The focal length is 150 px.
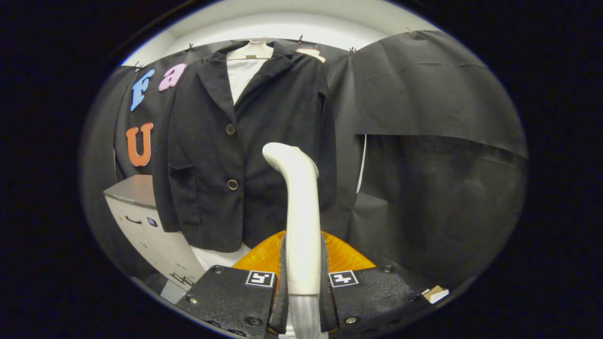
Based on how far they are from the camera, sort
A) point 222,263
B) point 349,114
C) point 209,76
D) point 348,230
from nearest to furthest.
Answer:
point 209,76 < point 222,263 < point 349,114 < point 348,230

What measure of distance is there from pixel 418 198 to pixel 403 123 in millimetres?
389

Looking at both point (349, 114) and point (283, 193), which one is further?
point (349, 114)

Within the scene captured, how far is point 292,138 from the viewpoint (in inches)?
12.16

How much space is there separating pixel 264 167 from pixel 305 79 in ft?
0.85

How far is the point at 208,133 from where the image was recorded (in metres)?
0.26

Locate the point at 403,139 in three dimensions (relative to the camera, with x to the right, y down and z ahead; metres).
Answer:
(0.467, -0.176, 0.599)

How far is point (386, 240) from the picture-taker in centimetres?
69.2

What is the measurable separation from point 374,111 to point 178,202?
873 millimetres

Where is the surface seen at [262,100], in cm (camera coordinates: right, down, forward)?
(-9.2, -17.4, 28.1)

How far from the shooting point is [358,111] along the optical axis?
0.77 meters

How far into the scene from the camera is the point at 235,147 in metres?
0.28

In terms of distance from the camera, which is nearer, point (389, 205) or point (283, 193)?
point (283, 193)

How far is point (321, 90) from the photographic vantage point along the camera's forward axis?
1.055 feet

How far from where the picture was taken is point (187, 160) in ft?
0.82

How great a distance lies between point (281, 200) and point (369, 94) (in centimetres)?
76.4

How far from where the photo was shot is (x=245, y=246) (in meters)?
0.31

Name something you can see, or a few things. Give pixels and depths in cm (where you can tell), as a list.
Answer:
- garment steamer (298, 206): 12.6 cm
- black two-button jacket (245, 155): 28.4 cm
- white cabinet (150, 231)
- pale hanger (251, 49)
